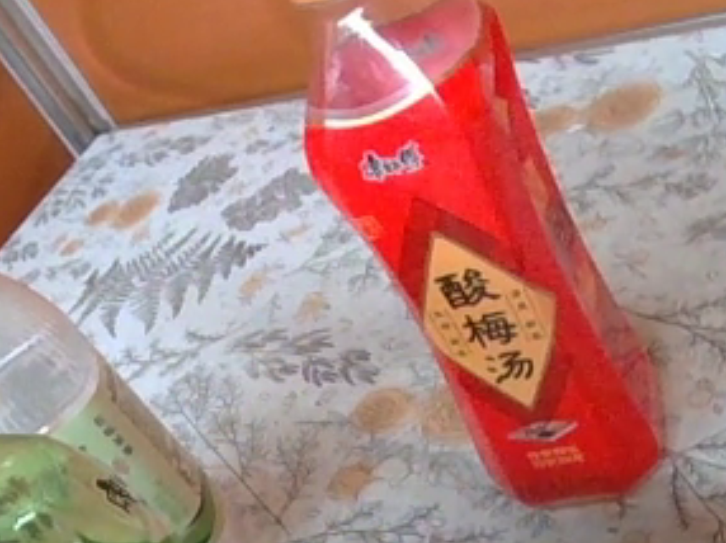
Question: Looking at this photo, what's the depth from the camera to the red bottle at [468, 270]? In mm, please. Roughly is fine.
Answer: about 293 millimetres

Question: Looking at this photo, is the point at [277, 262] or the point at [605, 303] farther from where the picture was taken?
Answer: the point at [277, 262]

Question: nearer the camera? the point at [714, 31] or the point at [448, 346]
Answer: the point at [448, 346]

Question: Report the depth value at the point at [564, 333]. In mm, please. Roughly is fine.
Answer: about 309 millimetres

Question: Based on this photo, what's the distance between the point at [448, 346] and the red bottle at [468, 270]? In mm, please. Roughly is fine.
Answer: about 32 millimetres

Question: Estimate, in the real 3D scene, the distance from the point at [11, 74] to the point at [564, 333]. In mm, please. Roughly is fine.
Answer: about 733 millimetres

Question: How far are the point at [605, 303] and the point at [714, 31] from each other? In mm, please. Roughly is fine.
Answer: about 270 millimetres

